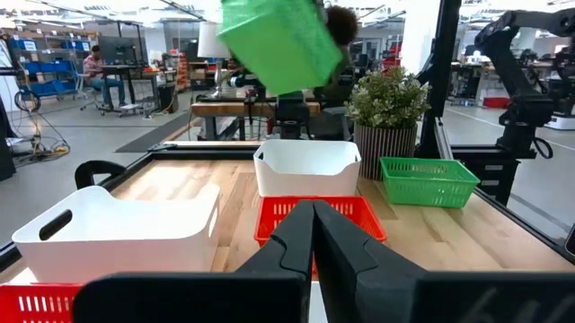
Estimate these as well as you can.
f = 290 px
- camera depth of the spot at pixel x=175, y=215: 40.7 cm
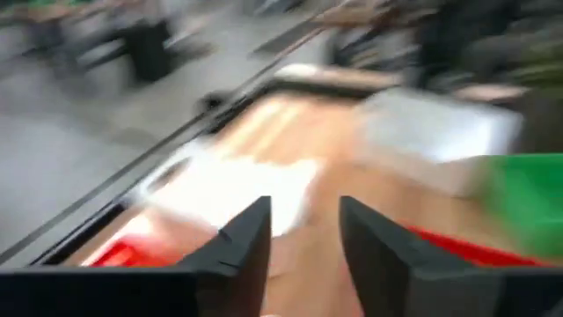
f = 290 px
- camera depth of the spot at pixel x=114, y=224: 41.5 cm
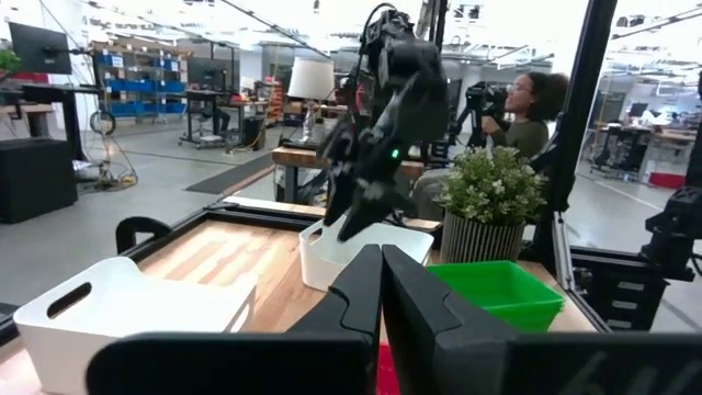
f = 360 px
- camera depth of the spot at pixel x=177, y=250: 66.1 cm
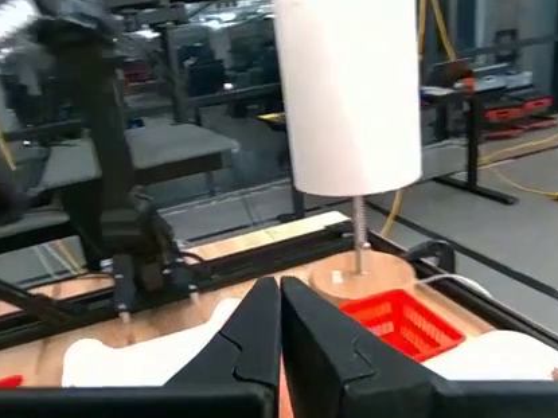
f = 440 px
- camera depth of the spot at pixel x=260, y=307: 8.5 cm
